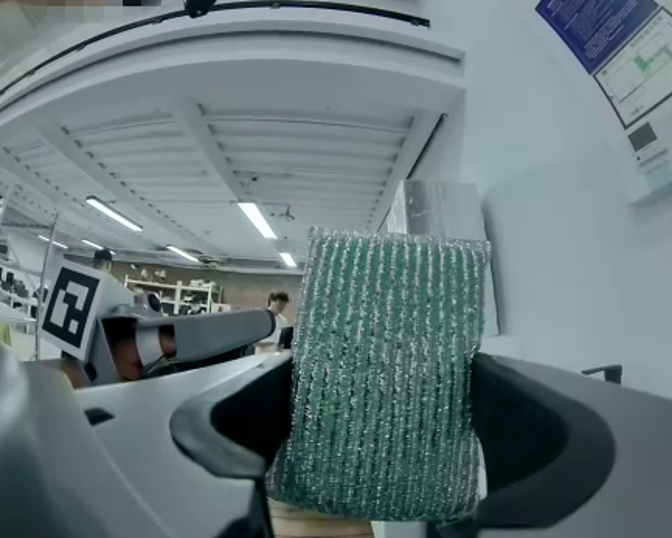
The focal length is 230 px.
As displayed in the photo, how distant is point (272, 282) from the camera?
19.322ft

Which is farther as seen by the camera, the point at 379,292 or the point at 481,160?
the point at 481,160

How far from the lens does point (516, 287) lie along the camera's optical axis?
0.72 m

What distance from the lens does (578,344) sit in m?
0.44

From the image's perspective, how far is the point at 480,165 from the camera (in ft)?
3.06

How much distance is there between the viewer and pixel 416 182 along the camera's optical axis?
89.2cm

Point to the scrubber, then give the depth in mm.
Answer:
(381, 379), 78 mm

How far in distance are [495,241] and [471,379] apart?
1010mm

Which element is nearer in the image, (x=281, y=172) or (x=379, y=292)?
(x=379, y=292)

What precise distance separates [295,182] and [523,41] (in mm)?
2435

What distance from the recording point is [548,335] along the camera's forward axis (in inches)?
21.81

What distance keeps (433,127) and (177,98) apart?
1.86 m

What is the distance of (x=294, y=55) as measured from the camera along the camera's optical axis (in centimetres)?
95.9

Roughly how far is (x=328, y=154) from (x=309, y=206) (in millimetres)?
1160

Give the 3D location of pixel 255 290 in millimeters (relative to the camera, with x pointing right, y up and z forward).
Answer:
(-1993, -551, 5821)

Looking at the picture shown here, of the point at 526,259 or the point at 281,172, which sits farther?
the point at 281,172

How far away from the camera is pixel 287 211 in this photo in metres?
3.30

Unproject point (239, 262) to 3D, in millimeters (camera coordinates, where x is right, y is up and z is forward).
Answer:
(-2408, 124, 5825)
